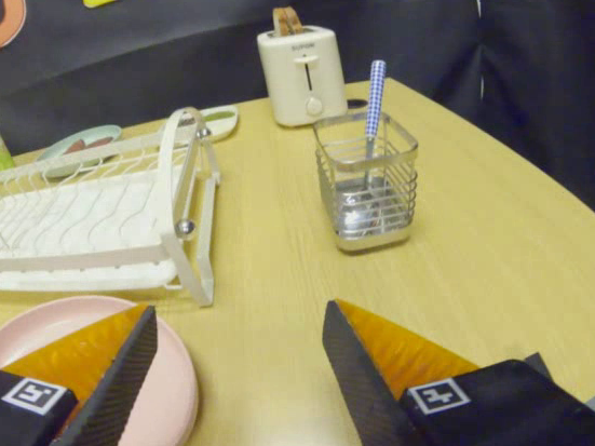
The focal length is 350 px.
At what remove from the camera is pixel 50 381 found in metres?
0.074

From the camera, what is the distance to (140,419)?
0.562ft

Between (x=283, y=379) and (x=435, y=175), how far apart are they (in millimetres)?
292

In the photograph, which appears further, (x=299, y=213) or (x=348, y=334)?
(x=299, y=213)

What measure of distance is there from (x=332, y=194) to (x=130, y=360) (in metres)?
0.218

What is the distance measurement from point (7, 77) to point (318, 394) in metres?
1.053

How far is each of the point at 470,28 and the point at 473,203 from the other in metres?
0.773

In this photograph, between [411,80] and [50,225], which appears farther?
[411,80]

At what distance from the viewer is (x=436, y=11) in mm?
697

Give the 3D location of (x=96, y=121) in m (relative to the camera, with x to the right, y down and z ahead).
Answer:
(-0.516, -0.291, 0.755)

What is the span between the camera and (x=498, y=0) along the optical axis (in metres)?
0.590

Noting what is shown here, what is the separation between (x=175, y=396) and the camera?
7.18 inches

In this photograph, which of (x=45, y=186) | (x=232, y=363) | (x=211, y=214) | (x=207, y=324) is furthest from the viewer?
(x=45, y=186)

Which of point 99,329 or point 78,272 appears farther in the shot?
point 78,272

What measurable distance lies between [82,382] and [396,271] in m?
0.240

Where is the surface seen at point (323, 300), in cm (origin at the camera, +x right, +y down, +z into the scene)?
(2.1, 6.8, 25.9)

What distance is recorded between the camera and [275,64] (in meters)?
0.468

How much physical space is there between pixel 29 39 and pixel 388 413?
1.035 m

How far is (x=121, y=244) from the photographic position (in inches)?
12.62

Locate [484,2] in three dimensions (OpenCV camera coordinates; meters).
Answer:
(0.547, -0.635, 0.647)

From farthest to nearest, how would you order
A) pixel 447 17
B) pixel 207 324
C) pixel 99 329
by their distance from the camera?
1. pixel 447 17
2. pixel 207 324
3. pixel 99 329

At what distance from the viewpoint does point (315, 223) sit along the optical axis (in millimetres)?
344

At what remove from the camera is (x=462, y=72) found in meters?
0.814
